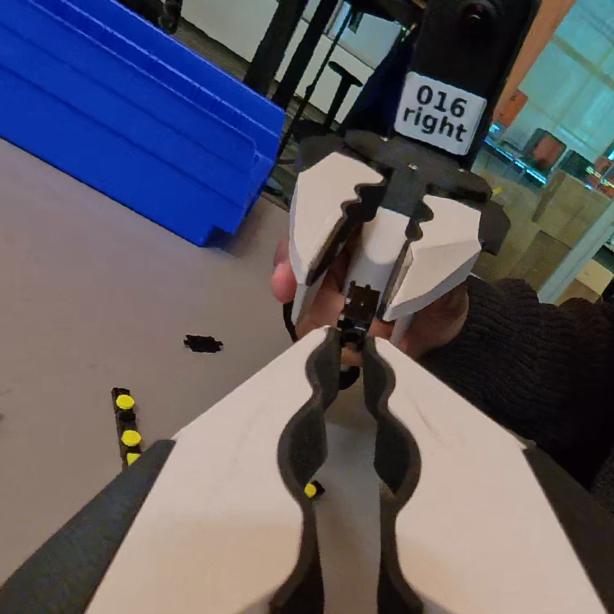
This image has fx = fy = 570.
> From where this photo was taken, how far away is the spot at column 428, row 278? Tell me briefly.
It's 177 mm away.
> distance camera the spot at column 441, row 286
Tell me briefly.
Around 184 mm.
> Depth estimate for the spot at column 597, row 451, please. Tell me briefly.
The camera is 359 mm from the spot at column 597, row 451.
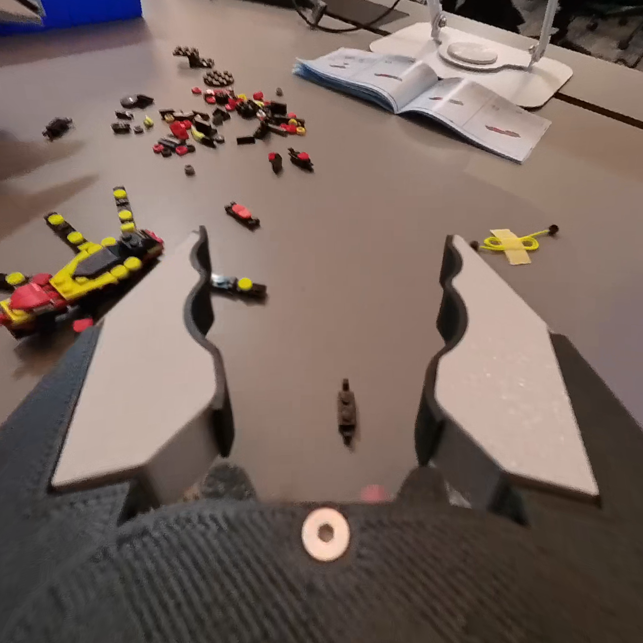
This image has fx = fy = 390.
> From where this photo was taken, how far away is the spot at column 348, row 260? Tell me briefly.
It's 255 mm away.
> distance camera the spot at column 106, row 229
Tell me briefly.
Around 259 mm.
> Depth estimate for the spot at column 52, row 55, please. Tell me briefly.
The camera is 392 mm from the spot at column 52, row 55.
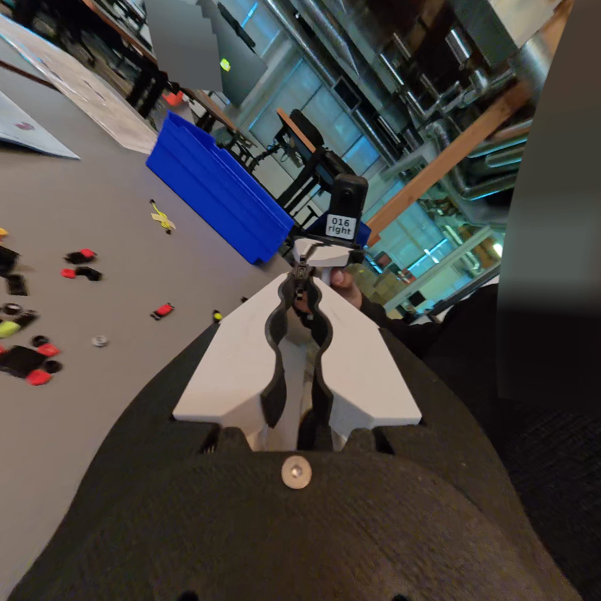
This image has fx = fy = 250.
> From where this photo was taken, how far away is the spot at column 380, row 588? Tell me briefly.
It's 37 mm away.
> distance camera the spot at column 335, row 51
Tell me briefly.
Around 4369 mm.
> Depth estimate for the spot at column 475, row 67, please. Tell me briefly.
The camera is 2260 mm from the spot at column 475, row 67.
